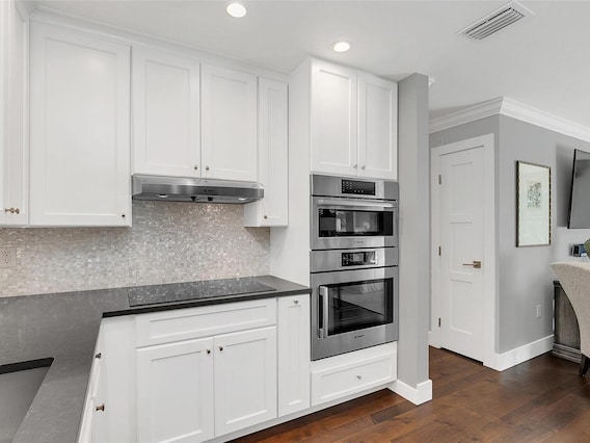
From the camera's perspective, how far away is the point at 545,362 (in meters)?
3.28

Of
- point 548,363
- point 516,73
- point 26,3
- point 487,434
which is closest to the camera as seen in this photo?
point 26,3

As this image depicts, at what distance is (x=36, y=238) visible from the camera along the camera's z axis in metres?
2.03

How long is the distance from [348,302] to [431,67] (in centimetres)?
182

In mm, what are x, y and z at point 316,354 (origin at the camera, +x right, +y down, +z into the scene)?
(145, 896, 2280)

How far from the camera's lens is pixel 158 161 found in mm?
2099

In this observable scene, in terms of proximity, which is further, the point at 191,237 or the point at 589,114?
the point at 589,114

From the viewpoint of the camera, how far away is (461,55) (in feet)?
7.57

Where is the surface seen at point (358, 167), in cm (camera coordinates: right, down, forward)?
(47, -39, 248)

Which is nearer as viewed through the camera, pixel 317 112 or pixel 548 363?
pixel 317 112

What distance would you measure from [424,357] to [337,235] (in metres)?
1.16

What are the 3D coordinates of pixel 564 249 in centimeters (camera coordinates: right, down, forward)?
(308, 31, 381)

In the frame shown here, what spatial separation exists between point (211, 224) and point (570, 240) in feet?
13.4

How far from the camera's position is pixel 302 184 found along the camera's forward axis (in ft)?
7.76

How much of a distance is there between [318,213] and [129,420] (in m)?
1.58

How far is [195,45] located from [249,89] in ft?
1.43

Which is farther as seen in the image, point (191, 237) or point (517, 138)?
point (517, 138)

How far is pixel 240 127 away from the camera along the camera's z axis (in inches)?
93.0

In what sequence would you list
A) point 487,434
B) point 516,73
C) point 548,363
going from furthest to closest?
point 548,363, point 516,73, point 487,434

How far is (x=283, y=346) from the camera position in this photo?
2.19 m

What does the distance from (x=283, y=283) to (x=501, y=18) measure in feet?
6.87

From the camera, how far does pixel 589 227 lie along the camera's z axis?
3943 millimetres

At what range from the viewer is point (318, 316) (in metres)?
2.29
